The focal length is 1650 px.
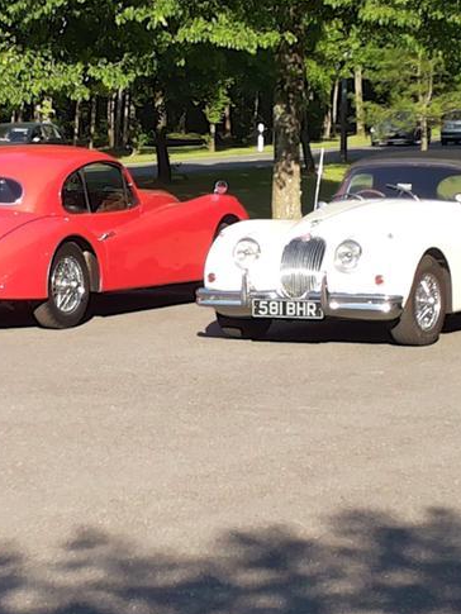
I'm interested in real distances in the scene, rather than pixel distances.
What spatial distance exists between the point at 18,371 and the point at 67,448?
3.32 m

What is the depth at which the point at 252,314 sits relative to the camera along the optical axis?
44.3 ft

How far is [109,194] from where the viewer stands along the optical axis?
16.4 m

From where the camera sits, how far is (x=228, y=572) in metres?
6.25

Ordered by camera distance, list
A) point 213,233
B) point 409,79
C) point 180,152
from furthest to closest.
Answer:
1. point 180,152
2. point 409,79
3. point 213,233

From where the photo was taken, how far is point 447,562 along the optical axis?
21.0 ft

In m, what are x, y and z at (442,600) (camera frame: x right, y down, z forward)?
(0.75, 1.04, 5.86)

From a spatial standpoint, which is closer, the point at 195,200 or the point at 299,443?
the point at 299,443

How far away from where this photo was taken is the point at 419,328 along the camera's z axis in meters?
13.3

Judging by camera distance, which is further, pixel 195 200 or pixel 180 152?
pixel 180 152

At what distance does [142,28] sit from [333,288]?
535 inches

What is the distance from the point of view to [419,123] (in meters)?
48.0

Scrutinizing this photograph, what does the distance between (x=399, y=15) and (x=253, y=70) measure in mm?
17247

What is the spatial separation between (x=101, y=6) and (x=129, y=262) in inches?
436

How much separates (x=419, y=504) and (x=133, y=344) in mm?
6574

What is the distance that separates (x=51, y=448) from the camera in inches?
347

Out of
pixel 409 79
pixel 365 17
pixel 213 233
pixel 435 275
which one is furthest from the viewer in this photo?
pixel 409 79

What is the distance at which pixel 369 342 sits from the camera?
13.8 meters

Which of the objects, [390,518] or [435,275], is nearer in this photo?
[390,518]

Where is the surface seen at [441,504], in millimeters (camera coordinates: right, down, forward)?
(944, 884, 7395)

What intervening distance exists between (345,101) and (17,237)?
26485 millimetres

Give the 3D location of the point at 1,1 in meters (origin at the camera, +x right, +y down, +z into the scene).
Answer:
(-3.63, -4.85, 26.23)

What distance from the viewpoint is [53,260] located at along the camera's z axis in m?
15.2
